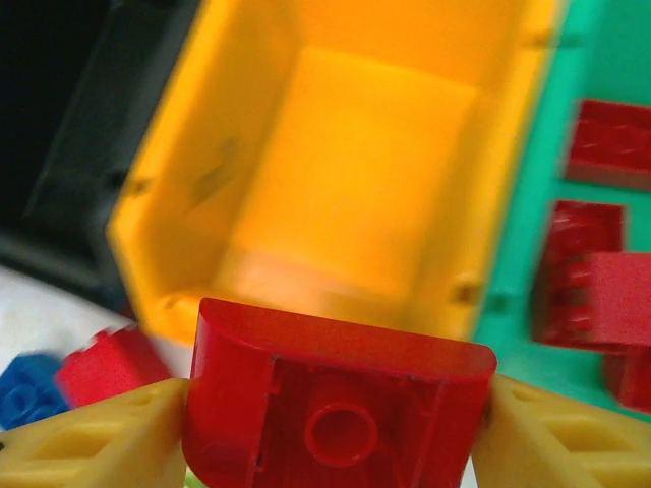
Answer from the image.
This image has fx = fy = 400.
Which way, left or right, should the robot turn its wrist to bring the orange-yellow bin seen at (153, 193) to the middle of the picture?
Left
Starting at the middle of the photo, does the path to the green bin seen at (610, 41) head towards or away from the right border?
Towards
